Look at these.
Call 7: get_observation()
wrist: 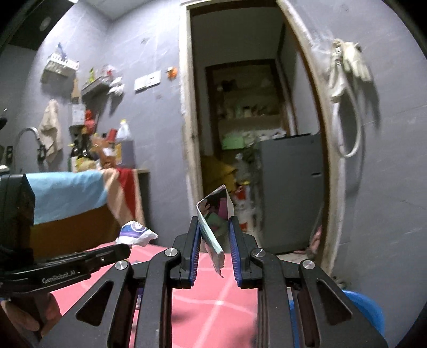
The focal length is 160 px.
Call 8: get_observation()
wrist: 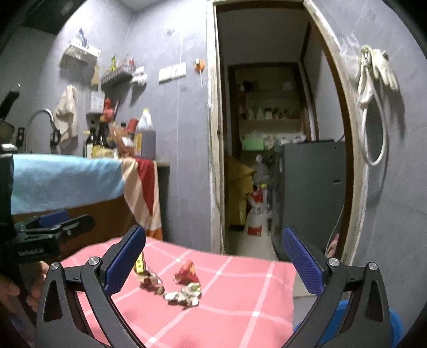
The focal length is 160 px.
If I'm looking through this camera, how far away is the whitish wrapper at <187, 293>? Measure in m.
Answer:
0.22
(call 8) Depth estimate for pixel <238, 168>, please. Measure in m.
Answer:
1.65
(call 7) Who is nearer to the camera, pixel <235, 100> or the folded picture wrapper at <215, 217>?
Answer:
folded picture wrapper at <215, 217>
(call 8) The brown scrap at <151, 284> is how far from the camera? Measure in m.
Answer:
0.24
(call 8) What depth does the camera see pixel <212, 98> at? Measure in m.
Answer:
0.72
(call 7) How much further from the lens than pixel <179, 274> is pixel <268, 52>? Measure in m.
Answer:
1.51
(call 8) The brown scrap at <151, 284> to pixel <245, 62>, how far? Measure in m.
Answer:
2.43
